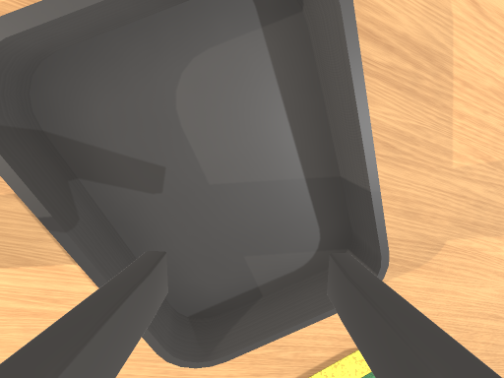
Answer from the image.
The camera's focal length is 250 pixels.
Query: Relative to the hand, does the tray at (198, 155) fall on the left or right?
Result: left
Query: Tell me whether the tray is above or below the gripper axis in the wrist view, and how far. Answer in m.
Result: up by 0.051 meters
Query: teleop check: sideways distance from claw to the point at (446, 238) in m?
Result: right by 0.221 meters
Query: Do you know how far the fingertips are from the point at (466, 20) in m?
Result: 0.249 meters
